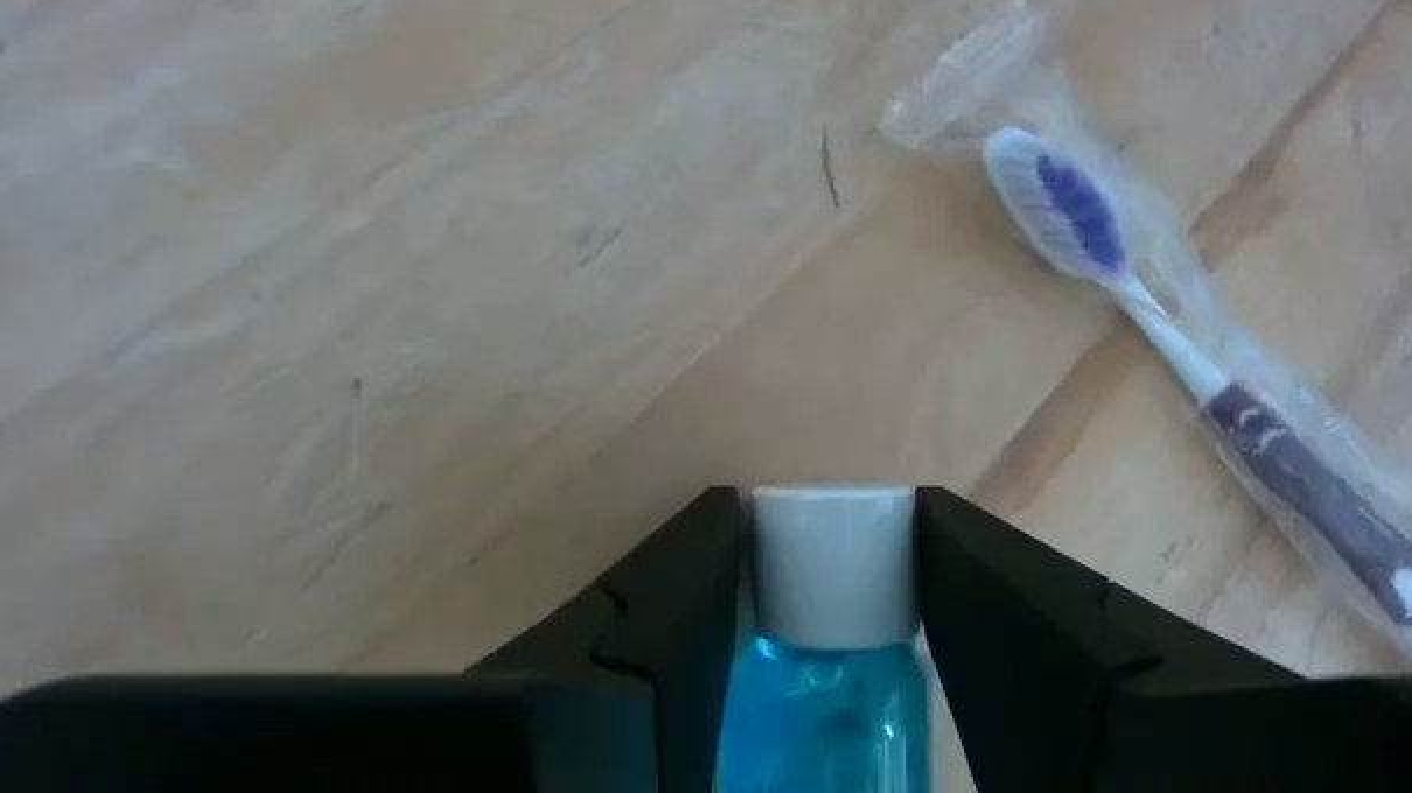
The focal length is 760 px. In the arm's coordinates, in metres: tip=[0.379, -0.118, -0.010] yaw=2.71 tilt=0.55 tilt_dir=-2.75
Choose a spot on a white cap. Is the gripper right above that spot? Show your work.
White cap: pixel (834, 565)
Going straight down, the gripper lands at: (818, 512)
Offset right in the image ≈ -0.006 m (measured parallel to the ground, though from here the point appears right of the landing spot)
Offset up in the image ≈ -0.004 m
Image right, in the arm's axes = (cos(yaw), sin(yaw)) = (cos(2.71), sin(2.71)) = (-0.908, 0.418)
Image up, in the arm's axes = (-sin(yaw), cos(yaw)) = (-0.418, -0.908)
Move = offset right × image right + offset up × image up = -0.006 × (-0.908, 0.418) + (-0.004) × (-0.418, -0.908) = (0.007, 0.001) m
Goal = tip + move = (0.379, -0.118) + (0.007, 0.001) = (0.386, -0.117) m
Distance to move = √(0.007² + 0.001²) = 0.007 m
Lined up (within 0.02 m)? 0.007 < 0.02, so yes
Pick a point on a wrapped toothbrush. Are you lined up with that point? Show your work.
Wrapped toothbrush: pixel (1233, 397)
Going straight down, the gripper lands at: (818, 512)
Offset right in the image ≈ 0.075 m
Offset up in the image ≈ 0.017 m
Image right, in the arm's axes = (cos(yaw), sin(yaw)) = (cos(2.71), sin(2.71)) = (-0.908, 0.418)
Image up, in the arm's axes = (-sin(yaw), cos(yaw)) = (-0.418, -0.908)
Move = offset right × image right + offset up × image up = 0.075 × (-0.908, 0.418) + 0.017 × (-0.418, -0.908) = (-0.075, 0.016) m
Goal = tip + move = (0.379, -0.118) + (-0.075, 0.016) = (0.304, -0.102) m
Distance to move = √((-0.075)² + 0.016²) = 0.077 m
Lined up (within 0.02 m)? 0.077 ≥ 0.02, so no
